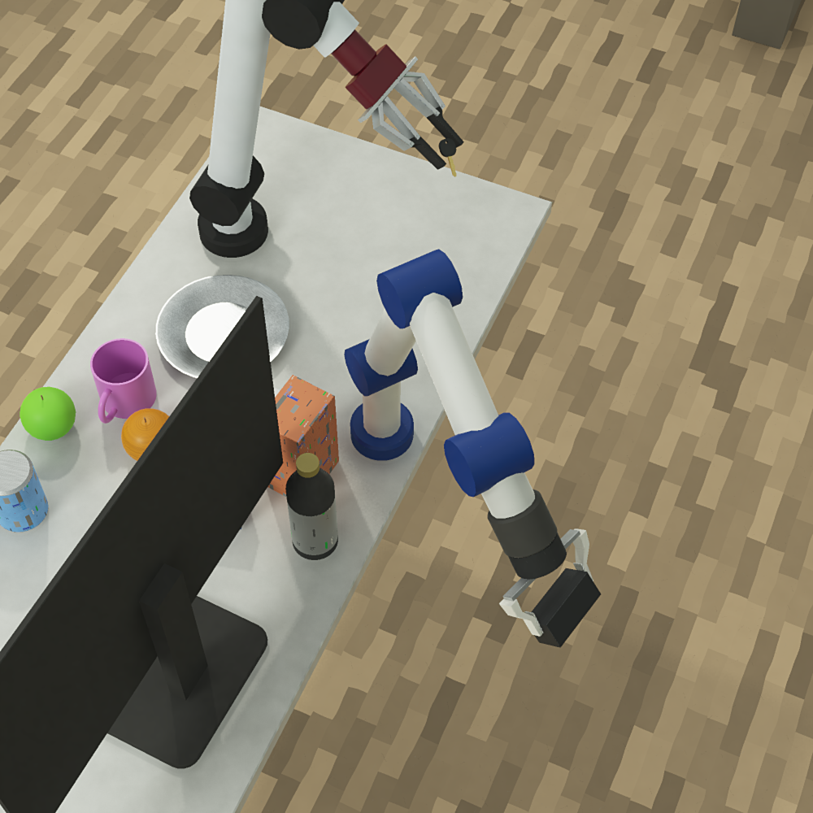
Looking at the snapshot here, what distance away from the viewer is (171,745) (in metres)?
1.820

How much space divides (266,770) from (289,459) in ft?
3.265

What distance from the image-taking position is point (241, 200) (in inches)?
86.40

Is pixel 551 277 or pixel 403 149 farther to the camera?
pixel 551 277

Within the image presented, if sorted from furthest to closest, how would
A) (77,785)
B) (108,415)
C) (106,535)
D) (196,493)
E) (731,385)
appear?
(731,385) → (108,415) → (77,785) → (196,493) → (106,535)

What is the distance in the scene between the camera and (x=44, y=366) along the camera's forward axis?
3.240m

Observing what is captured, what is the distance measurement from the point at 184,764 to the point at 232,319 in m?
0.721

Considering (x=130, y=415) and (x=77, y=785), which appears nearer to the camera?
(x=77, y=785)

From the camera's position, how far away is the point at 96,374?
6.863 feet

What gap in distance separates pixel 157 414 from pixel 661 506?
137.0cm

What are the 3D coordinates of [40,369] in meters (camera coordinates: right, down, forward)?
(-0.839, -0.085, 3.235)

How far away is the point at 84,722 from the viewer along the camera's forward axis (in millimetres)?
1630

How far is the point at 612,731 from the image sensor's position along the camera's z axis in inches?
108.53

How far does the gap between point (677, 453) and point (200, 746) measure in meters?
1.595

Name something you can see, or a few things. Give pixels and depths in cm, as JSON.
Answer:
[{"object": "plate", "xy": [213, 318], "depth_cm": 221.6}, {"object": "monitor", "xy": [146, 595], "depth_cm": 164.0}]

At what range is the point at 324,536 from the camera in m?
1.934

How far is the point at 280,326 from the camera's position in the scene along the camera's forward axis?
219.4cm

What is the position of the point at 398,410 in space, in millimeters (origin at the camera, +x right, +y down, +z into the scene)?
(-11, 5, 2025)
